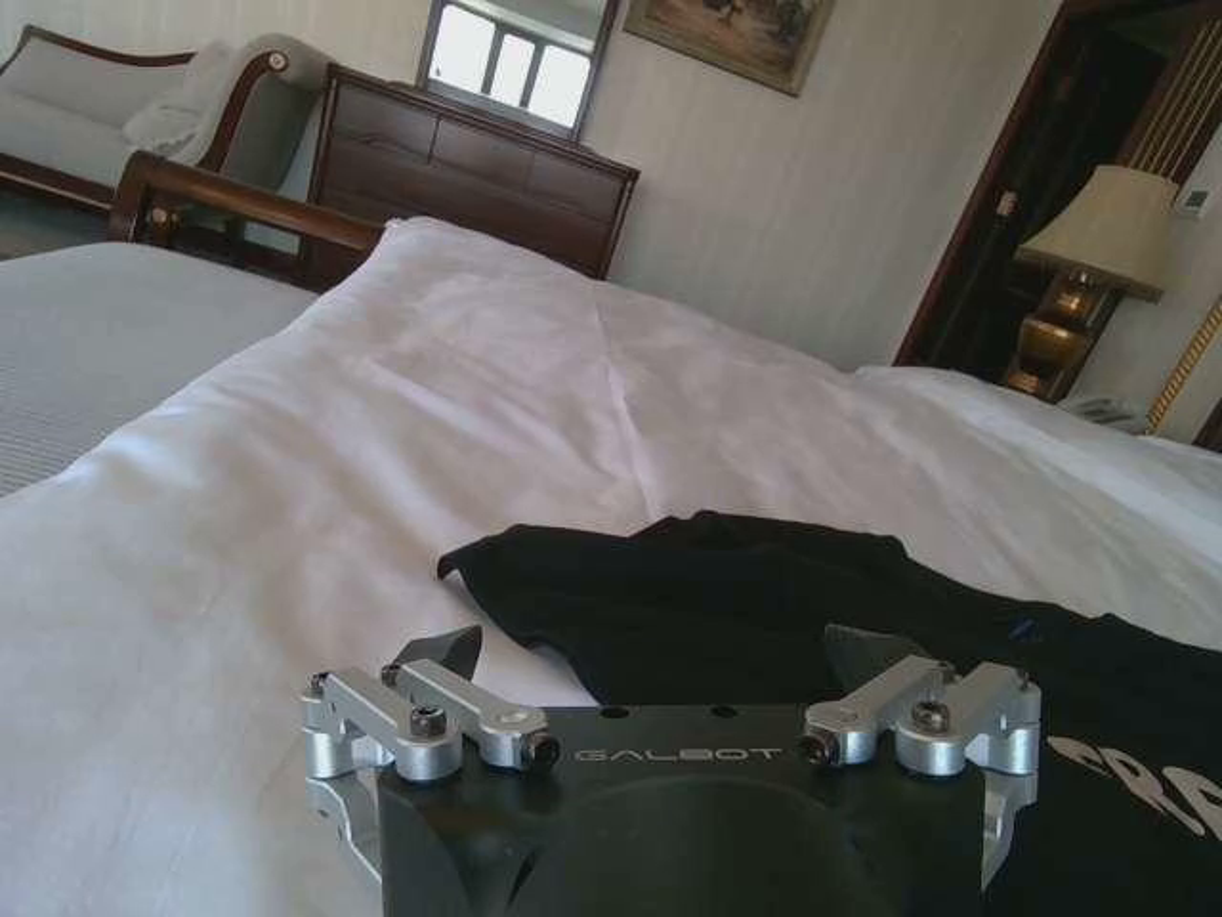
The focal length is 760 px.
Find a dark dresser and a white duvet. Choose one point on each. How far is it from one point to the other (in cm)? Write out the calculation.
Dark dresser: pixel (401, 151), depth ~ 270.3 cm
White duvet: pixel (249, 539), depth ~ 30.8 cm
Gap in the image plane ~ 132.5 cm
Depth gap = 270.3 - 30.8 = 239.5 cm
Distance = sqrt(gap in the image plane**2 + depth gap**2) = sqrt(132.5**2 + 239.5**2) = 273.7 cm
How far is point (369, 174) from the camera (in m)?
2.716
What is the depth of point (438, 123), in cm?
268.3
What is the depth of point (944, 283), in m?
3.454
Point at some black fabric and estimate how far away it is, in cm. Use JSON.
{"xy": [701, 610], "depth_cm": 35.4}
